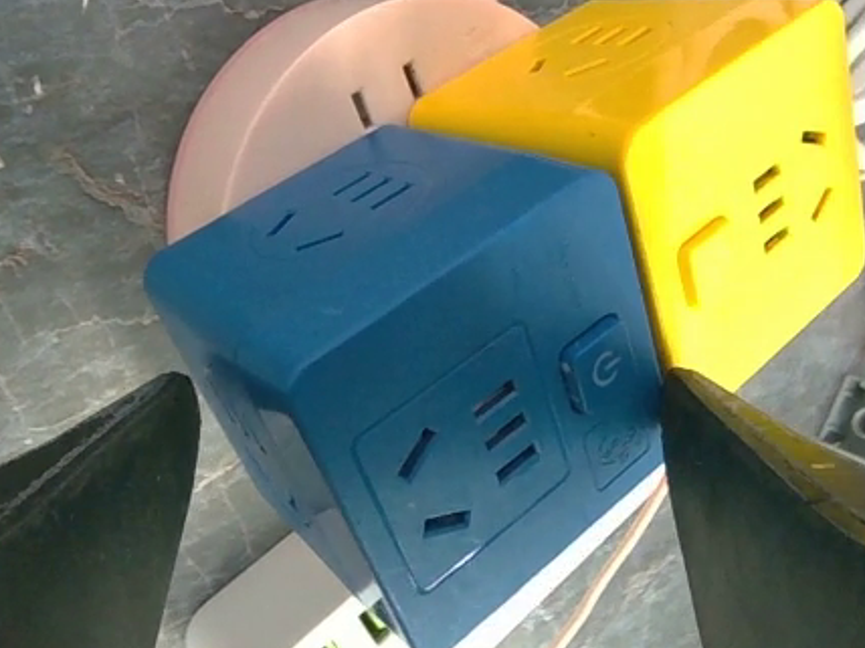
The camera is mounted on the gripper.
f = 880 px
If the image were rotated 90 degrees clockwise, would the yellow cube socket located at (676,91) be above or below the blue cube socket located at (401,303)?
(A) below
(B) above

(A)

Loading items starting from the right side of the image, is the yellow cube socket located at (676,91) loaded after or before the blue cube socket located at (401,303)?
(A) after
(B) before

(B)

